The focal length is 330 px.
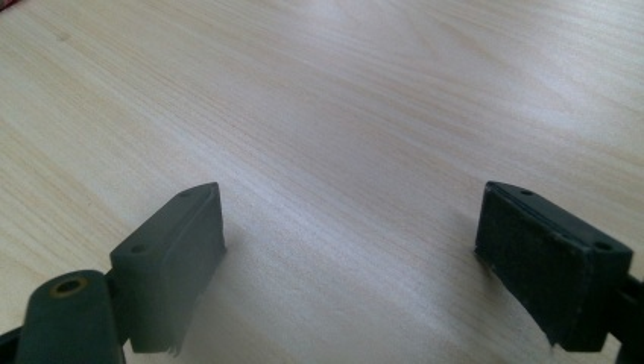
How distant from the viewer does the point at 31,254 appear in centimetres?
10.5

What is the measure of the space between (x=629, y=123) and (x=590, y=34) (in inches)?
2.03

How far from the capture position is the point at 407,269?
0.101 metres

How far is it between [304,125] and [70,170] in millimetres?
87

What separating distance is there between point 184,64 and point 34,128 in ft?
0.207

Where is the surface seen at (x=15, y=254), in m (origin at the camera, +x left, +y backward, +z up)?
(0.098, -0.105, -0.023)

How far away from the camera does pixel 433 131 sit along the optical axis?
0.125 meters

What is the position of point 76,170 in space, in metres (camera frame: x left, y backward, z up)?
(0.089, -0.120, 0.004)

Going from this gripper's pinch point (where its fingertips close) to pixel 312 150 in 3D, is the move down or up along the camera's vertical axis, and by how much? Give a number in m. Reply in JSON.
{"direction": "up", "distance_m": 0.018}

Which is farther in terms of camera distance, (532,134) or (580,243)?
(532,134)

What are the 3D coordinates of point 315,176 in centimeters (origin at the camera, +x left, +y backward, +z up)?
(0.2, -11.7, 0.2)

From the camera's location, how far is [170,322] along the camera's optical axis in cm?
6.3

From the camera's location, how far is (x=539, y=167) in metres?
0.117

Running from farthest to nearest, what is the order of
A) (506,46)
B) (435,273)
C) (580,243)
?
(506,46) → (435,273) → (580,243)

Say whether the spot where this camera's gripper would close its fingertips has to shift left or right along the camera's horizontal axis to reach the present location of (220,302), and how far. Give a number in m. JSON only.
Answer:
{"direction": "left", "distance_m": 0.039}

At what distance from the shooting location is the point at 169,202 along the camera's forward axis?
3.08 inches

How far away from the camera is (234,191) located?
11.5 centimetres

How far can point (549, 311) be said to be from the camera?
67 mm

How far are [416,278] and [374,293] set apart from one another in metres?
0.014

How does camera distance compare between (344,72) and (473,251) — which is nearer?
(473,251)

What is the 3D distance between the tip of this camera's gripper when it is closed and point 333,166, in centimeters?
1.4

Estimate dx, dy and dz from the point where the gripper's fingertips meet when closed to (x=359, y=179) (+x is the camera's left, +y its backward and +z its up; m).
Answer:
(-0.004, -0.004, 0.007)

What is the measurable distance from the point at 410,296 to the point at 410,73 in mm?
91

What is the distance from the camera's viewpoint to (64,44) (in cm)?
15.2

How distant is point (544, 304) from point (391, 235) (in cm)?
4.6

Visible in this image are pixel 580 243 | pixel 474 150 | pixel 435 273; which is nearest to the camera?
pixel 580 243

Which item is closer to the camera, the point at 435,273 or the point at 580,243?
the point at 580,243
